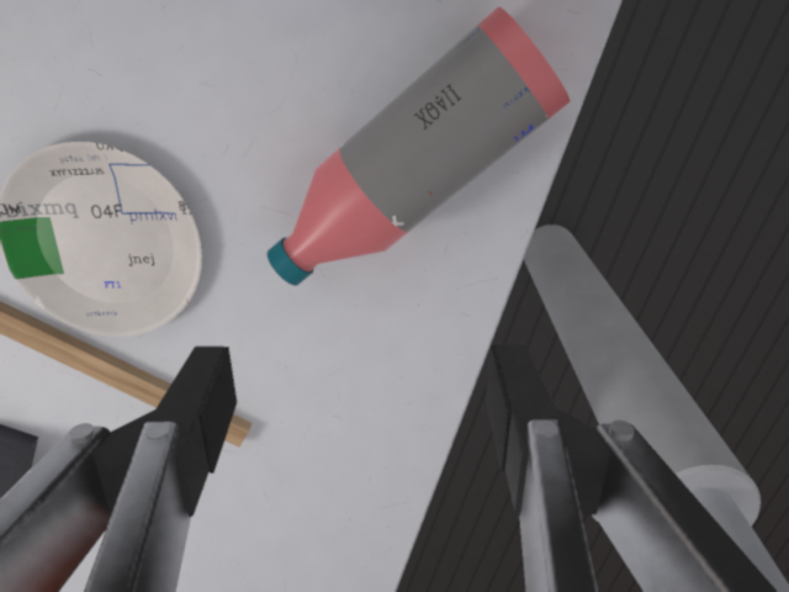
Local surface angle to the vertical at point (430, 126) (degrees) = 70
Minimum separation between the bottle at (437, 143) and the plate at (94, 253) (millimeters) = 54
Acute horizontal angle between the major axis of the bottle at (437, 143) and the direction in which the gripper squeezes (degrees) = 41
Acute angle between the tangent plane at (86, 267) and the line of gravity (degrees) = 90
